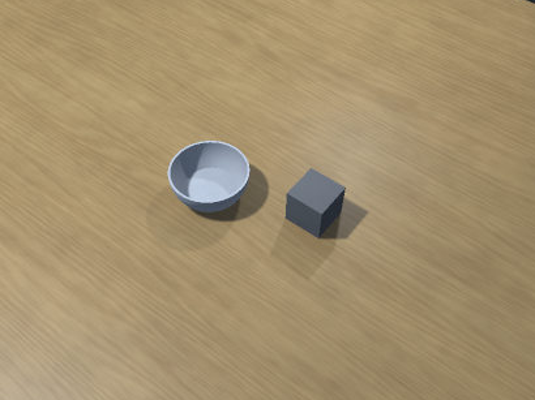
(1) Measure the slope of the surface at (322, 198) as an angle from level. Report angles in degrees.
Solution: 1°
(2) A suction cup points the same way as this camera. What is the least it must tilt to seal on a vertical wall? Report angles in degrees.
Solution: 52°
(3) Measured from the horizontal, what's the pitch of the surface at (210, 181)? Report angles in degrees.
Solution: 0°
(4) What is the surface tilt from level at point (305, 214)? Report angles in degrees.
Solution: 89°
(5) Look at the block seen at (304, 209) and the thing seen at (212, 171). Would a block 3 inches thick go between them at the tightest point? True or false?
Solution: False
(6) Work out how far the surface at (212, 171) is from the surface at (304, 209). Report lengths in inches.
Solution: 5 inches
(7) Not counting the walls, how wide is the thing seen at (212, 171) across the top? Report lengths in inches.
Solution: 3 inches
